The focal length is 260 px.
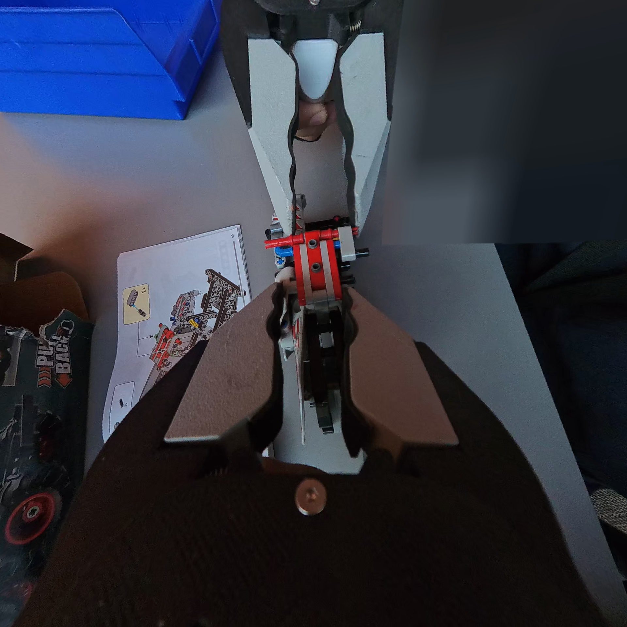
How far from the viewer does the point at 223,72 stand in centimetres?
34.0

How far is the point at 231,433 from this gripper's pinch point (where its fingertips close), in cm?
10.0

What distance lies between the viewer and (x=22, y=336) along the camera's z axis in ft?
0.61

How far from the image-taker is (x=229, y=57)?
0.448 feet

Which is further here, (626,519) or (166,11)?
(626,519)

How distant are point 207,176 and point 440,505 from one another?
33.8cm

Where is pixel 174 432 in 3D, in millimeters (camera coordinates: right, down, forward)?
(-34, 29, 65)

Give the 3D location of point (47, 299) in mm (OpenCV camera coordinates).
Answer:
(-250, -13, 247)

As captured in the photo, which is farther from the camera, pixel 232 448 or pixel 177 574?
pixel 232 448

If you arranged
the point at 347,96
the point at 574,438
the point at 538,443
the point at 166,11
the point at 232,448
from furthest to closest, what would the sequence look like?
the point at 166,11
the point at 574,438
the point at 538,443
the point at 347,96
the point at 232,448

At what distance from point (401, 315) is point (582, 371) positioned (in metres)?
0.15

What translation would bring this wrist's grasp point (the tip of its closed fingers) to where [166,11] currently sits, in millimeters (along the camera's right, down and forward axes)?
(-206, -409, 217)

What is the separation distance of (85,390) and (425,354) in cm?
27.7

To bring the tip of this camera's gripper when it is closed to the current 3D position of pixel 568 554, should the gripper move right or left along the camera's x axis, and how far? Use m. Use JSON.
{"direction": "right", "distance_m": 0.045}

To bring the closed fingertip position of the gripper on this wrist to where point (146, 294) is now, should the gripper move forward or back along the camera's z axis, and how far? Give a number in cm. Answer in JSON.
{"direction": "forward", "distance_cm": 10.2}

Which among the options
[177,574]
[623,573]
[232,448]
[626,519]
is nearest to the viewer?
[177,574]

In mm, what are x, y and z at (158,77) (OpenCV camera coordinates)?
(-158, -240, 269)

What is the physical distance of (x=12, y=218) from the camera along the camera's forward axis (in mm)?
294

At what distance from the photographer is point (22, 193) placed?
30.5cm

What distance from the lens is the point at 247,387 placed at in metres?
0.08

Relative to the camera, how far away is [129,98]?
29.7cm

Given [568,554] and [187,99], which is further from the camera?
[187,99]

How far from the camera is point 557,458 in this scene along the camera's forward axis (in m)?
0.19

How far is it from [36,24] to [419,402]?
0.43 meters

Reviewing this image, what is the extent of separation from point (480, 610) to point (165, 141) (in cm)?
41.9

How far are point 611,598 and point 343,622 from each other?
0.26m

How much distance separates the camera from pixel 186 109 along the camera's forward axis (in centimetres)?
31.6
